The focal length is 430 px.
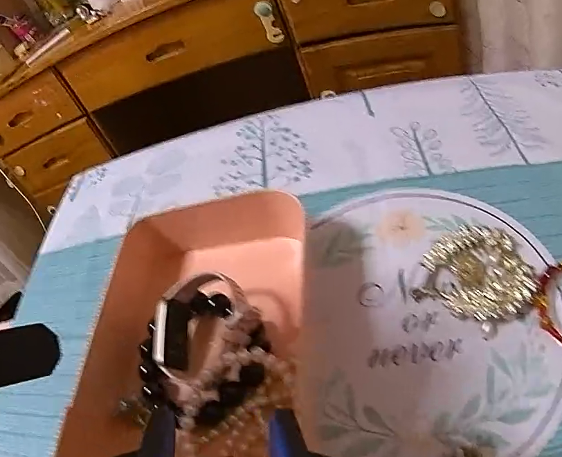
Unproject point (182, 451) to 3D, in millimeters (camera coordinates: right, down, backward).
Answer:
(-51, 118, -199)

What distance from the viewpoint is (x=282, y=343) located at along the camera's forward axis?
241 millimetres

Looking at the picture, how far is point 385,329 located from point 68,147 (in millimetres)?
984

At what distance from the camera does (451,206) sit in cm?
27.8

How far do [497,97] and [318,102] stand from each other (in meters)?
0.176

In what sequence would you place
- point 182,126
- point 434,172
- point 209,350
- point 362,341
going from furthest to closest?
1. point 182,126
2. point 434,172
3. point 209,350
4. point 362,341

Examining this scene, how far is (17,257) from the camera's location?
111.1 centimetres

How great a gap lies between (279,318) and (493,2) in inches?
25.64

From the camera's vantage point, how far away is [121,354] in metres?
0.242

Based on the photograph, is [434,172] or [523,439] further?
[434,172]

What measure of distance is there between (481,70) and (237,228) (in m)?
0.702

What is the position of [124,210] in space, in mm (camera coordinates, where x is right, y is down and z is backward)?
(-148, -20, -386)

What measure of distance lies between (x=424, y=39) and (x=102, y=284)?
761 millimetres

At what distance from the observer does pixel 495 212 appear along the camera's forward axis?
10.40 inches

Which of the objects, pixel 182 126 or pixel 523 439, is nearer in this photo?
pixel 523 439

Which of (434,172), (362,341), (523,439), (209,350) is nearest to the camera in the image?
(523,439)

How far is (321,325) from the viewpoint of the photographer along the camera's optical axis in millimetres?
244

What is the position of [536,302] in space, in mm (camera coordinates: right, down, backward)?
(147, 34, -209)

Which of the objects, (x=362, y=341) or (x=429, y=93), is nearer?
(x=362, y=341)

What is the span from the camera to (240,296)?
0.232 m

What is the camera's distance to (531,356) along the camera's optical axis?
7.62 inches

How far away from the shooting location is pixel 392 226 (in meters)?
0.280

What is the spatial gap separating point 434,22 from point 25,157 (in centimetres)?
102.4
